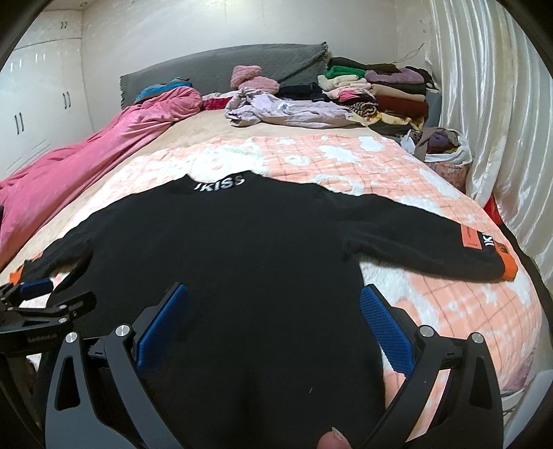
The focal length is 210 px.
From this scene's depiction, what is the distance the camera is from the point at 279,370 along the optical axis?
0.14 meters

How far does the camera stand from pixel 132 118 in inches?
30.58

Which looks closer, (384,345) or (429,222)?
(384,345)

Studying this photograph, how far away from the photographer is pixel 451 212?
0.968 feet

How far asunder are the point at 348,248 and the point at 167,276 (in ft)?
0.70

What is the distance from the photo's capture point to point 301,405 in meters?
0.12

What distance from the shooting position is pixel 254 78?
143.5 cm

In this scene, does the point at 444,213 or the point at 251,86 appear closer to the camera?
the point at 444,213

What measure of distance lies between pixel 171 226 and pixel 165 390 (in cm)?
22.6

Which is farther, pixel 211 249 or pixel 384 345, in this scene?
pixel 211 249

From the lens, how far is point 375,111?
129.0 centimetres

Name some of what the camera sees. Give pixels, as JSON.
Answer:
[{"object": "orange cuff", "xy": [510, 264]}]

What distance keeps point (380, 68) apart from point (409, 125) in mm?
573

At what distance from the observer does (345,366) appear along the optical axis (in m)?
0.14

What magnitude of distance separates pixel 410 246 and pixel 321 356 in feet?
0.58

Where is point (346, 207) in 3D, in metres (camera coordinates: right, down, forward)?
(0.108, -0.030, 0.306)

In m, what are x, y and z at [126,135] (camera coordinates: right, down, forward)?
(-0.657, -0.408, 0.703)

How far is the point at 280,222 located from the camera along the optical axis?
284 millimetres
